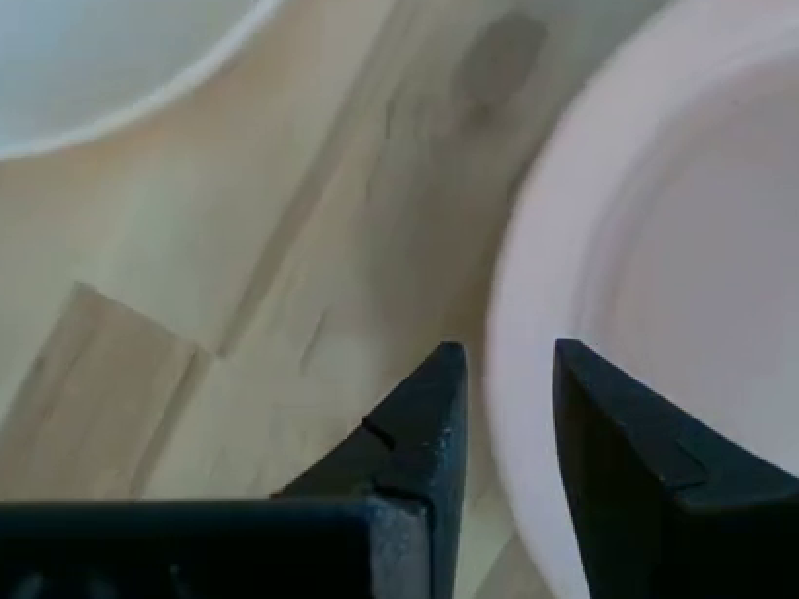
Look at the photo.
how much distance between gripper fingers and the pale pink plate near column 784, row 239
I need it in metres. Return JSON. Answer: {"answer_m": 0.101}
